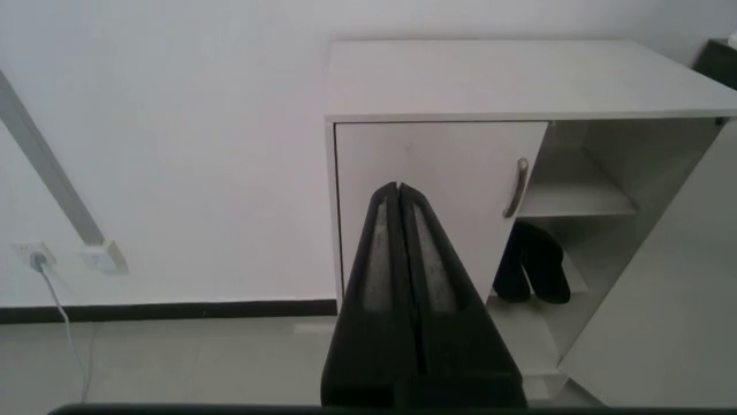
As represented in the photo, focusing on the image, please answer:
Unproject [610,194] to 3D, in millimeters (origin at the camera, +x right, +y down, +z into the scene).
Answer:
(415, -32, 636)

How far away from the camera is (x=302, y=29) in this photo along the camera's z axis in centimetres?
59.0

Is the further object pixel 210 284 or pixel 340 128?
pixel 210 284

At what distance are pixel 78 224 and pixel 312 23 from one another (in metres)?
0.661

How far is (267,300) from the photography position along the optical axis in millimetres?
1025

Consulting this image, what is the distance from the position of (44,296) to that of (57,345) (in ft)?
0.443

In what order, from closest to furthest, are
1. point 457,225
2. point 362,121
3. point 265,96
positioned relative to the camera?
point 362,121
point 457,225
point 265,96

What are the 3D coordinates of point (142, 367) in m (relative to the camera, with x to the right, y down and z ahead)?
(-0.577, 0.396, 0.962)

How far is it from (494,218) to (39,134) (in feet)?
2.635

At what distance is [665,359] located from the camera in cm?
62.5

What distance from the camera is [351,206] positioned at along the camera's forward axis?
1.498 ft

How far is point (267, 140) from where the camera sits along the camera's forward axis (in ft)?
2.327

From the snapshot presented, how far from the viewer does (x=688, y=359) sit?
1.959ft

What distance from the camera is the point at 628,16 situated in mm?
599

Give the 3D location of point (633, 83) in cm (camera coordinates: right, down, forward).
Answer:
(33.5, -16.2, 46.7)

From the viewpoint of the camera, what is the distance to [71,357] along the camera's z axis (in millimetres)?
976

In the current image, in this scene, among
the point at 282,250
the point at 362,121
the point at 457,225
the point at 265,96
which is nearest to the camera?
the point at 362,121

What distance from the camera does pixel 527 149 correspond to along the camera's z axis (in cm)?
43.2

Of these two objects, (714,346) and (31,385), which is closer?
(714,346)

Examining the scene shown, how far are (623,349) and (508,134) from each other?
0.526 meters

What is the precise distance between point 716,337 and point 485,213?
1.344 ft

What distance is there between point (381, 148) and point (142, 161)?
55.5cm

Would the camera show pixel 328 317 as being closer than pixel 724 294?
No
